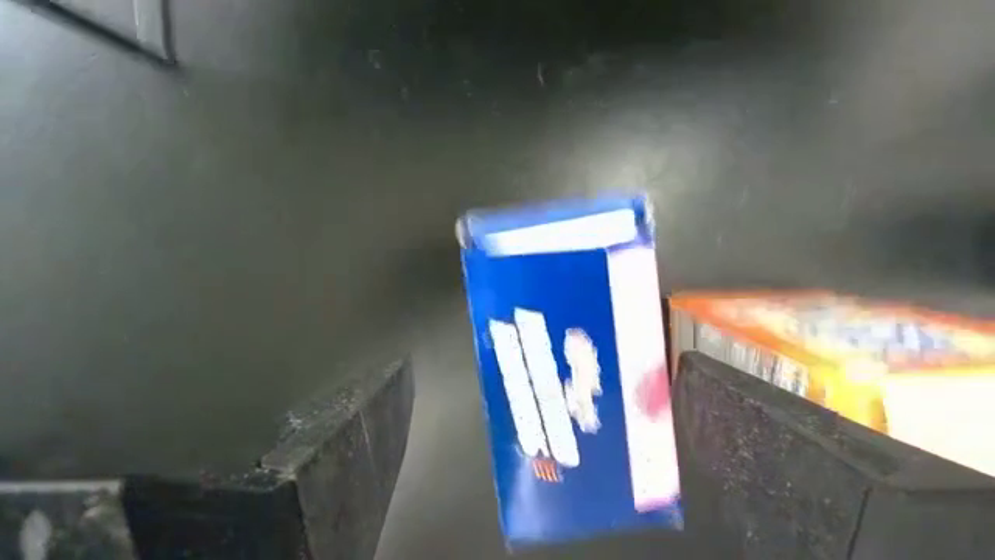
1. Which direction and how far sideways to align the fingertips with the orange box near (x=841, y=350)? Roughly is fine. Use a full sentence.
The side offset from the fingertips to the orange box near (x=841, y=350) works out to 9 centimeters right.
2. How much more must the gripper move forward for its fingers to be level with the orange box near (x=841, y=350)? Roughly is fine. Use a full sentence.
Looking down the gripper's axis, the fingertips are behind the orange box near (x=841, y=350) by 3 centimeters.
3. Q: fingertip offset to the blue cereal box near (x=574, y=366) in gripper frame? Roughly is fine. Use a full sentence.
Relative to the jaws and in their own frame, the blue cereal box near (x=574, y=366) is 0 centimeters right, 1 centimeter up and 1 centimeter back.
